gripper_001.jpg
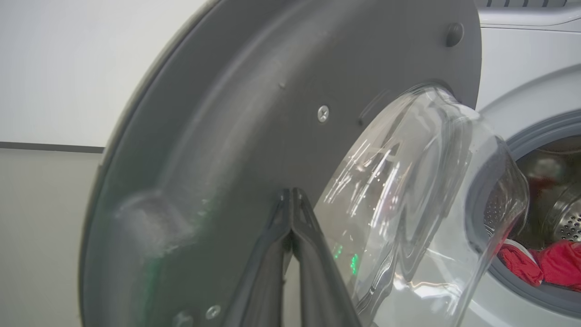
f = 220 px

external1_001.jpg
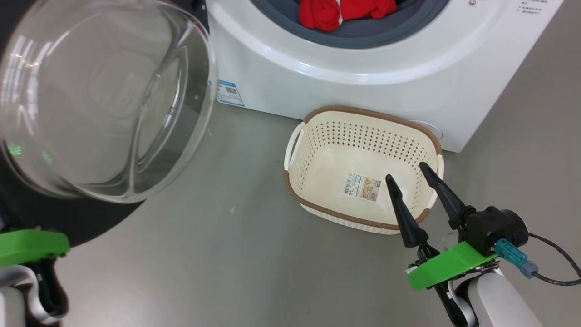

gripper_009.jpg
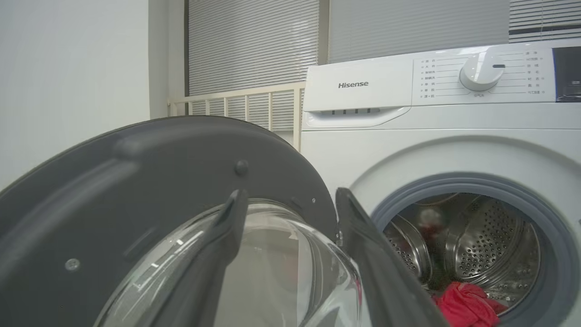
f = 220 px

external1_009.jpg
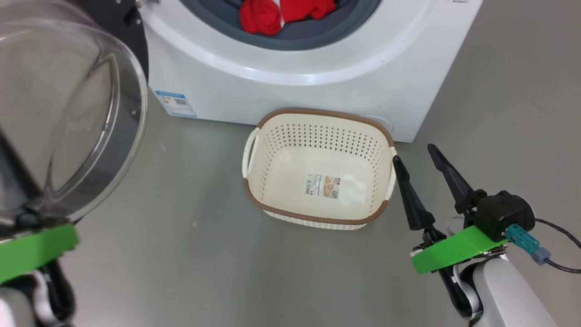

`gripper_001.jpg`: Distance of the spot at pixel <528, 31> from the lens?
28.2 cm.
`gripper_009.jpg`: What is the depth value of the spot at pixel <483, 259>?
61.0 cm.
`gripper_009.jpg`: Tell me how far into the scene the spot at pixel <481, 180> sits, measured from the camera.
34.1 cm.
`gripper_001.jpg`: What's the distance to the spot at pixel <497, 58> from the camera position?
31.3 cm.
